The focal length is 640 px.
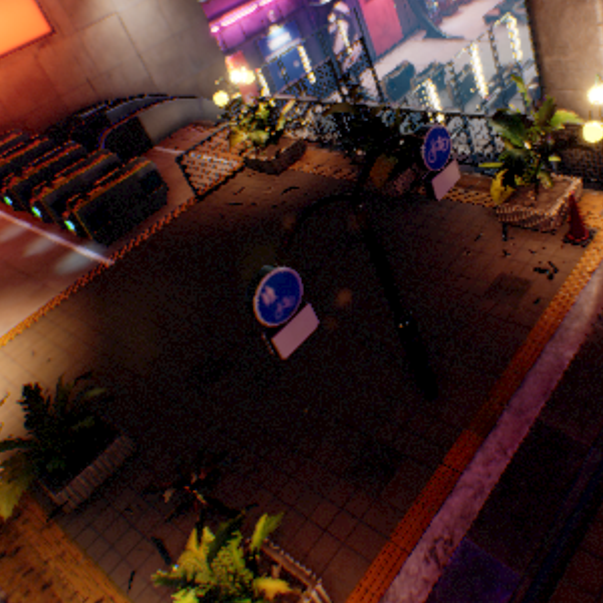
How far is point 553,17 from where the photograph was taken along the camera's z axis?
922 centimetres

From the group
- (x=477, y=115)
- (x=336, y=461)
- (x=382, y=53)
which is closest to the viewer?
(x=336, y=461)

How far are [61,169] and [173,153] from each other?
272cm

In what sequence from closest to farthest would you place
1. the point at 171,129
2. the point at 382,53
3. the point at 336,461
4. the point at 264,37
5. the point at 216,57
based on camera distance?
1. the point at 336,461
2. the point at 171,129
3. the point at 216,57
4. the point at 264,37
5. the point at 382,53

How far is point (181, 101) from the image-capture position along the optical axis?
18709 millimetres

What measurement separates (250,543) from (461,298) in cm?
432

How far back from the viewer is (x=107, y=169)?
16.4 meters

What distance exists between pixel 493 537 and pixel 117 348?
7289mm

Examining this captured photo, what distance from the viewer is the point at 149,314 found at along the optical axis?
40.3 ft

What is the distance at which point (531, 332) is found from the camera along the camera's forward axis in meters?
8.45

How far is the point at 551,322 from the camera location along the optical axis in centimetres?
843

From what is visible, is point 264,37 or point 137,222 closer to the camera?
point 137,222

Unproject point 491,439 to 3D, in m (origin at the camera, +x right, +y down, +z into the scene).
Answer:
(2.23, 1.56, 7.54)

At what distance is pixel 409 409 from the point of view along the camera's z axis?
27.6 ft

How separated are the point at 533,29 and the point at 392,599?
330 inches

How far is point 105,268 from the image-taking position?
14.2 m

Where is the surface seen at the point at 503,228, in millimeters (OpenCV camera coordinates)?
(3373, -1223, 10273)

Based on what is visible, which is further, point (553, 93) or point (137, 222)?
point (137, 222)

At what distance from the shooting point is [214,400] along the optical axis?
997 cm

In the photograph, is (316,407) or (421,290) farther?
(421,290)

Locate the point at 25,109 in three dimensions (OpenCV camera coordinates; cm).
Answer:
(-819, -595, 2043)

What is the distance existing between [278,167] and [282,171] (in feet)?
0.68

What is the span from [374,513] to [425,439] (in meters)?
1.03
